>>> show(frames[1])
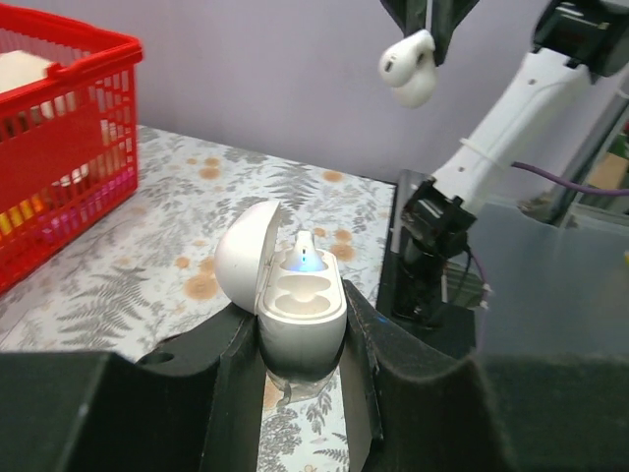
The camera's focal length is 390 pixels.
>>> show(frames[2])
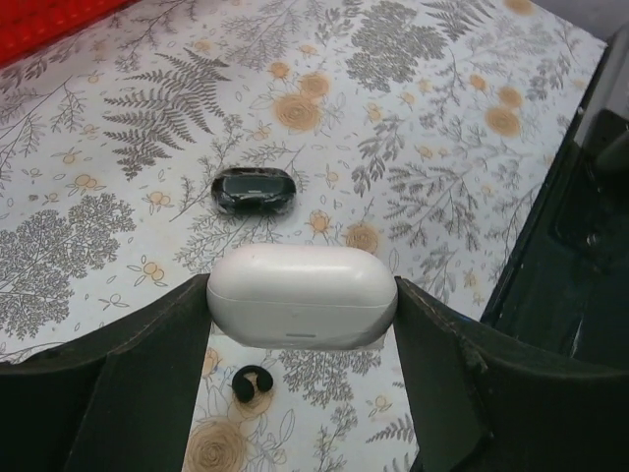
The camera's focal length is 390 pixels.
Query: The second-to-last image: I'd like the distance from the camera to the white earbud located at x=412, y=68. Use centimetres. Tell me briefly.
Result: Estimated at 13.6 cm.
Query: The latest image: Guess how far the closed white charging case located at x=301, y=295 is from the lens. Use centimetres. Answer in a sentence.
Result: Its depth is about 12.5 cm.
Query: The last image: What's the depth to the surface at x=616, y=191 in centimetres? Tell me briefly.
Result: Roughly 37.0 cm.
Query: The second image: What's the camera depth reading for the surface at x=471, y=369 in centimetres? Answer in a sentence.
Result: It's roughly 8.0 cm from the lens.
